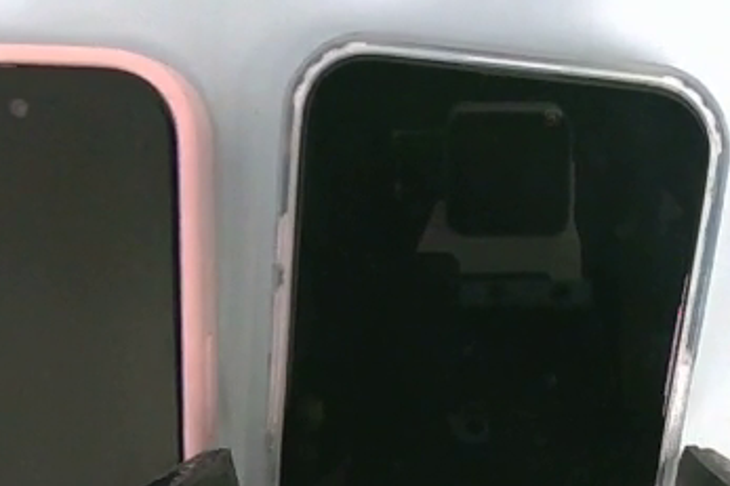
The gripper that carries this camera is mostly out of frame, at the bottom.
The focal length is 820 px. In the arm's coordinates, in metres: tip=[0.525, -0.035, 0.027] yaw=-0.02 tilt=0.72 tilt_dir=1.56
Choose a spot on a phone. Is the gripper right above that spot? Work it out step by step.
Phone: at (499, 224)
Going straight down, the gripper lands at: (451, 466)
Gap right in the image ≈ 0.008 m
Gap up in the image ≈ 0.043 m
Image right, in the arm's axes = (cos(yaw), sin(yaw)) = (cos(-0.02), sin(-0.02)) = (1.000, -0.020)
Image up, in the arm's axes = (-sin(yaw), cos(yaw)) = (0.020, 1.000)
Move = gap right * image right + gap up * image up = 0.008 * (1.000, -0.020) + 0.043 * (0.020, 1.000) = (0.009, 0.043) m
Target = tip + move = (0.525, -0.035) + (0.009, 0.043) = (0.534, 0.008) m
Distance to move = sqrt(0.009^2 + 0.043^2) = 0.044 m
Lined up (within 0.02 m)? 0.044 >= 0.02, so no
